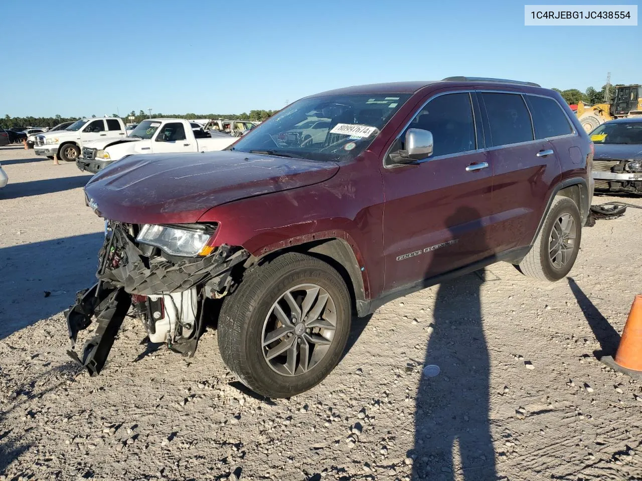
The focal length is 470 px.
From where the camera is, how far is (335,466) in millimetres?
2482

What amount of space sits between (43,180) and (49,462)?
14.9 metres

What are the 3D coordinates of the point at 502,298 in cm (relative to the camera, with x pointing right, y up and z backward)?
(184, -59, -473)

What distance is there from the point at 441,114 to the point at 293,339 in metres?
2.16

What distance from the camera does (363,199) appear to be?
3113mm

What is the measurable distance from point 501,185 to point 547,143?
976 millimetres

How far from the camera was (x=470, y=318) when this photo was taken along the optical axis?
13.9 ft

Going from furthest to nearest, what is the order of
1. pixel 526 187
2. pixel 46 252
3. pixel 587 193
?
pixel 46 252 > pixel 587 193 > pixel 526 187

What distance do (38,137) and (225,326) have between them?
2296 centimetres

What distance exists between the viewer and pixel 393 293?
137 inches

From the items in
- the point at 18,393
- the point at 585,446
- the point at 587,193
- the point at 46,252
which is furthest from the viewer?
the point at 46,252

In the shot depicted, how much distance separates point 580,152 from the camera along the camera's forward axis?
5.03 m

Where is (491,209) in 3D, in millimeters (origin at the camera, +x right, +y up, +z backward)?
(1490, 269, -4082)

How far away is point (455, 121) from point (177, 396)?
3009mm

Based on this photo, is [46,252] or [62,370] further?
[46,252]

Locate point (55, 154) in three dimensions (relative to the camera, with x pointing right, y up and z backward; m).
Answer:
(-11.78, 3.84, -20.78)

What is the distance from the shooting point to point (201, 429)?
279 cm

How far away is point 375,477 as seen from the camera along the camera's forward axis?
2.40m

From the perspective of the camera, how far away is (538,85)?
498 centimetres

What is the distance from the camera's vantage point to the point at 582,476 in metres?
2.39

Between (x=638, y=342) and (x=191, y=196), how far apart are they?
3.18 m

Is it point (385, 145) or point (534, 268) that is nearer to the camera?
point (385, 145)
